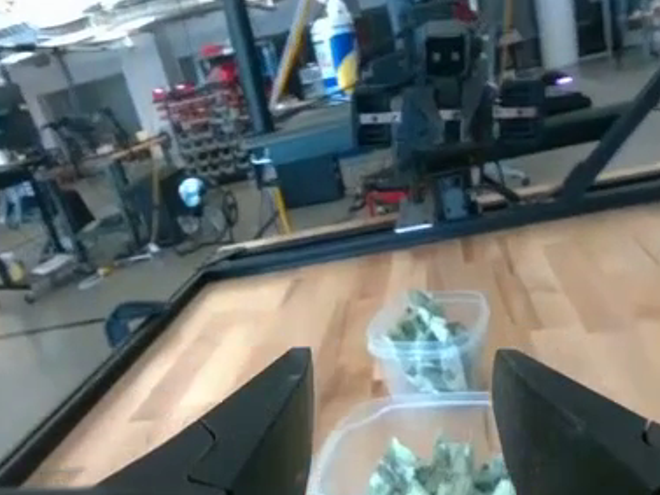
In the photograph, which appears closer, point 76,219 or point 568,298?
point 568,298

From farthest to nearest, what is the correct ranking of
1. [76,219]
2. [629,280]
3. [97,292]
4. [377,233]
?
[76,219] → [97,292] → [377,233] → [629,280]

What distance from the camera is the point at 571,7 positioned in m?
3.072

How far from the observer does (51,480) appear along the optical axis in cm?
36.3

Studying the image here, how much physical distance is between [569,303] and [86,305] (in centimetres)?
281.9

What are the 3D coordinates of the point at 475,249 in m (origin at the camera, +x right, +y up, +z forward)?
(0.128, -0.002, 0.495)

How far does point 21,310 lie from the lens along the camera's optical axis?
118.38 inches

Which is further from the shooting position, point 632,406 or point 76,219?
point 76,219

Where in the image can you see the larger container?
(428, 490)

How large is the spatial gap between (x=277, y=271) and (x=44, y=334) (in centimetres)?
248.0

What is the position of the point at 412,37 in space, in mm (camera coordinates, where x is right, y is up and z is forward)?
(73, 185, 506)

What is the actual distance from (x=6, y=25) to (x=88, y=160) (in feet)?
3.283

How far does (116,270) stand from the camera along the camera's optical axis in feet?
10.469

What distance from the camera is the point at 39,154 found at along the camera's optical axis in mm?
3571

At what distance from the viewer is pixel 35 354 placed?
8.169ft

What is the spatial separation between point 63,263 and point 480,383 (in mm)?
3579

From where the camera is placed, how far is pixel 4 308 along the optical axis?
311.3cm

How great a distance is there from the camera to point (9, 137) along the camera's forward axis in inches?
137.89
